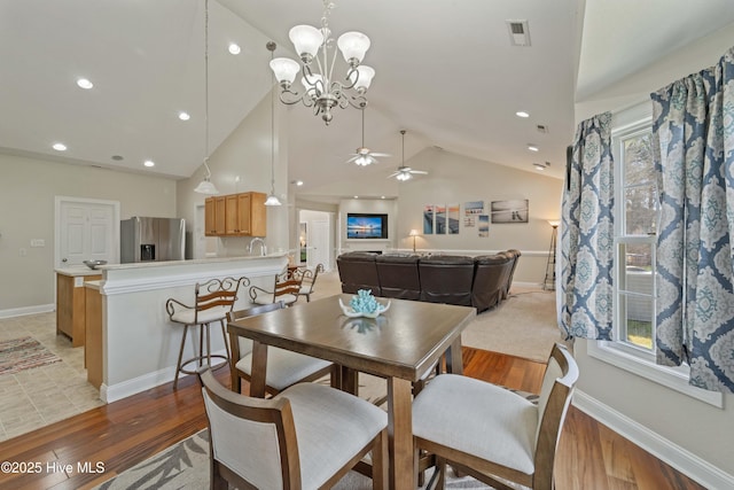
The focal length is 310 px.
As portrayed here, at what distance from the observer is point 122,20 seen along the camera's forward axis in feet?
11.8

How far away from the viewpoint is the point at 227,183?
5.75m

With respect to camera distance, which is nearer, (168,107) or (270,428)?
(270,428)

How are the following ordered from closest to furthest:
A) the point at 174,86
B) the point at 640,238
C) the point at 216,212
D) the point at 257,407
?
the point at 257,407 < the point at 640,238 < the point at 174,86 < the point at 216,212

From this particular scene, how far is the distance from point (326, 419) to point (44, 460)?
1892mm

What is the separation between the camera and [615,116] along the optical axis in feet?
6.97

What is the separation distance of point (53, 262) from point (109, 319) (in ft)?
15.1

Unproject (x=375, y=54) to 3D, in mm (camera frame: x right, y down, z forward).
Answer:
(97, -2155, 3527)

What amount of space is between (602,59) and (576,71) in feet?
0.92

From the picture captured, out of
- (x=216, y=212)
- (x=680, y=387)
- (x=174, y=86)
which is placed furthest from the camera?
(x=216, y=212)

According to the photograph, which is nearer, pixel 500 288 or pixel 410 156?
pixel 500 288

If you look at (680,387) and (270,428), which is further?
(680,387)

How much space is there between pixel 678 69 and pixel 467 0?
136 cm

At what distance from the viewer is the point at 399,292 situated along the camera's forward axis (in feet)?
17.7

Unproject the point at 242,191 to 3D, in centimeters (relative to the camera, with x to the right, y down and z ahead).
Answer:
(-219, -95, 549)

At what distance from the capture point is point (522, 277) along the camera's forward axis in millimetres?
8086

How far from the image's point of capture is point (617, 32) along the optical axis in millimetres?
1704

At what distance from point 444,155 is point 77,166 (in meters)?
8.44

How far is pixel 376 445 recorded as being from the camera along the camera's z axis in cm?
116

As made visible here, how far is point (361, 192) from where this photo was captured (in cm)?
998

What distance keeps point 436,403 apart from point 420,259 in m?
3.84

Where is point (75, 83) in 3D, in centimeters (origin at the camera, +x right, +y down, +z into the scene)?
(-390, -216, 417)

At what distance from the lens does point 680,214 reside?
162 centimetres
